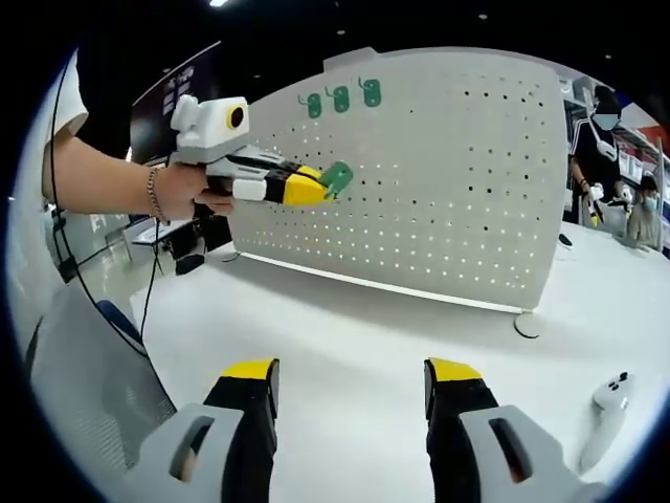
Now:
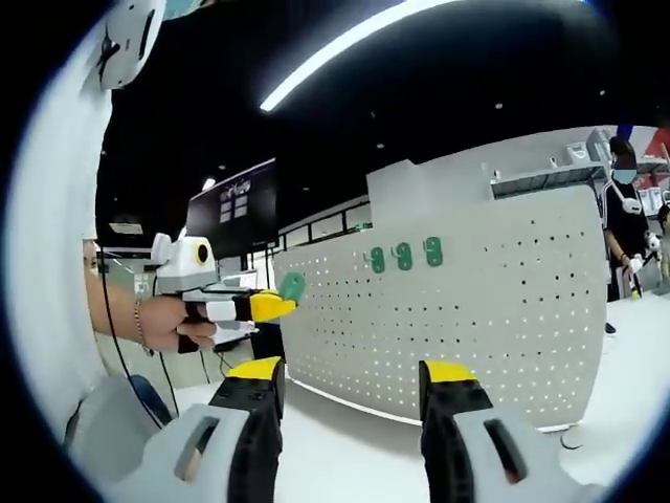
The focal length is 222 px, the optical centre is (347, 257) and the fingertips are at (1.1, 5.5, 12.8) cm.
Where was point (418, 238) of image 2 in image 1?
[356, 81]
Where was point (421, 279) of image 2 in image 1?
[358, 119]
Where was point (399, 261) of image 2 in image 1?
[335, 102]
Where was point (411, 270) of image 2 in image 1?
[348, 112]
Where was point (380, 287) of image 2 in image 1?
[316, 131]
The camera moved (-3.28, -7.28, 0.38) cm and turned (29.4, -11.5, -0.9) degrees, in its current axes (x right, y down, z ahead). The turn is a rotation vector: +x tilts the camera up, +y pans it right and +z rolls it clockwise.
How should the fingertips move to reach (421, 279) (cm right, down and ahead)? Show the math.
Same point in image 1: (358, 119)
Lens distortion: too large to triangulate
Depth by eye ~ 32.9 cm
Right of the camera ~ 11.4 cm
Down from the camera ~ 3.3 cm
Offset = (right, down, depth) - fingertips = (11.4, 3.3, 32.9) - (1.1, 5.5, 12.8) = (10.3, -2.2, 20.1) cm
Between the fingers? no
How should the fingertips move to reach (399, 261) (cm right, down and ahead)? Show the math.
Same point in image 1: (335, 102)
Lens distortion: too large to triangulate
Depth by eye ~ 35.5 cm
Right of the camera = (x - centre x) * depth / focal length = (399 - 347) * 35.5 / 222 = 8.3 cm
Down from the camera = (y - centre y) * depth / focal length = (261 - 257) * 35.5 / 222 = 0.6 cm
Offset = (right, down, depth) - fingertips = (8.3, 0.6, 35.5) - (1.1, 5.5, 12.8) = (7.2, -4.9, 22.7) cm
Between the fingers? no
